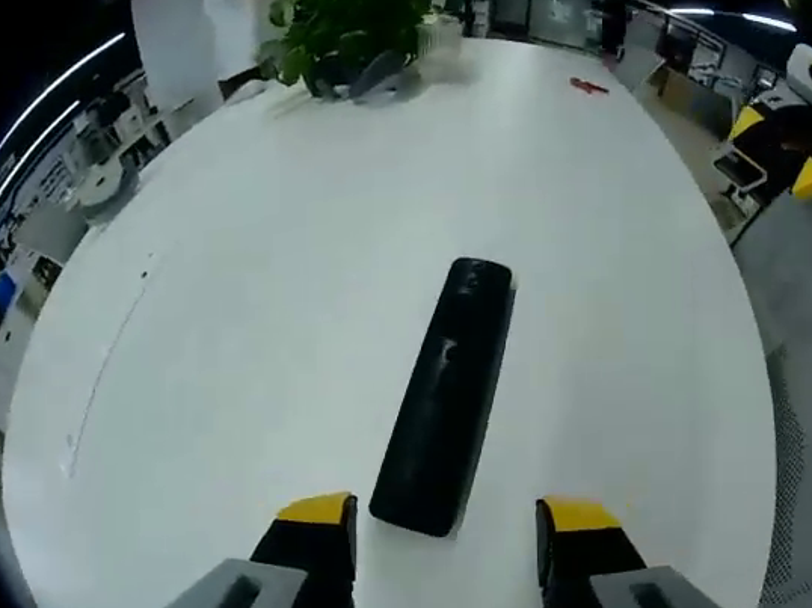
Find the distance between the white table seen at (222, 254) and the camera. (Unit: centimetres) 22.6 centimetres
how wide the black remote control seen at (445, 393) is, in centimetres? 4.2 centimetres
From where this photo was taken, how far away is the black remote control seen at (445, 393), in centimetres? 15.3 centimetres
